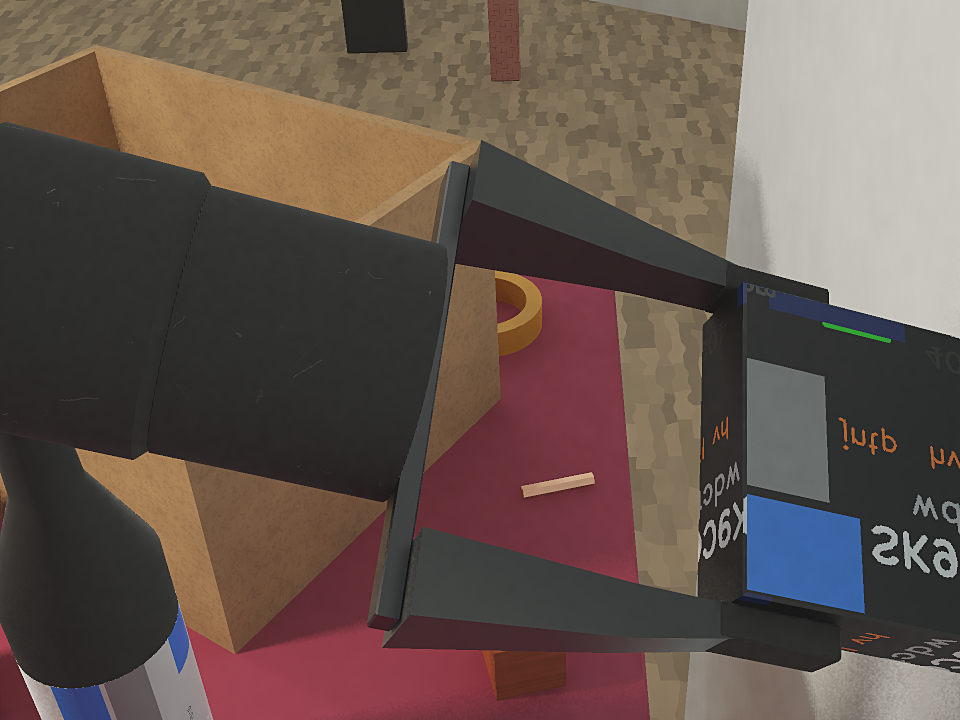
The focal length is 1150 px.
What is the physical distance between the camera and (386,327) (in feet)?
0.850

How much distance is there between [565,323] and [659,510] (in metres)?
0.963

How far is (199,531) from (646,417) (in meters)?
1.500

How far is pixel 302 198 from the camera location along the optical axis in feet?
2.972

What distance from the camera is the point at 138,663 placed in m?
0.519

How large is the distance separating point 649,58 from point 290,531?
9.780 feet

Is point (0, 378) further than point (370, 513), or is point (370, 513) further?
point (370, 513)

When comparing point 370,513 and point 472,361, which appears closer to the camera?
point 370,513

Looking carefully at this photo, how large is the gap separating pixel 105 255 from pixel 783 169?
65.4 cm

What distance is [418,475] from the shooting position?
27.4 cm

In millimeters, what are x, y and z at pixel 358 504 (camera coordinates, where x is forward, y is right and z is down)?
(782, -83, 98)

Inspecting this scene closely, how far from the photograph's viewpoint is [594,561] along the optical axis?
76.4 centimetres

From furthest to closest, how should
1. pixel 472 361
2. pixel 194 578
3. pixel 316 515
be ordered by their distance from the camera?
1. pixel 472 361
2. pixel 316 515
3. pixel 194 578

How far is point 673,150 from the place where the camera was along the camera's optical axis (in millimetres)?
2950

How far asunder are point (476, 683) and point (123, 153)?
0.490 metres

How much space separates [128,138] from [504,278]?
1.141 ft

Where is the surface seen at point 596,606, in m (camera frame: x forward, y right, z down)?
(0.268, 0.027, 0.057)

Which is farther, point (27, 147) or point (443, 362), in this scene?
point (443, 362)

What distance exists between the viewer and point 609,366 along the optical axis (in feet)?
3.078

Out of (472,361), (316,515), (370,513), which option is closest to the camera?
(316,515)

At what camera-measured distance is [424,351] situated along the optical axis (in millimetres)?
260

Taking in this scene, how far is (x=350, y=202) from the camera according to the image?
876mm

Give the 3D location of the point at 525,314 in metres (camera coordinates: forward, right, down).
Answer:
(0.963, 0.038, -0.038)
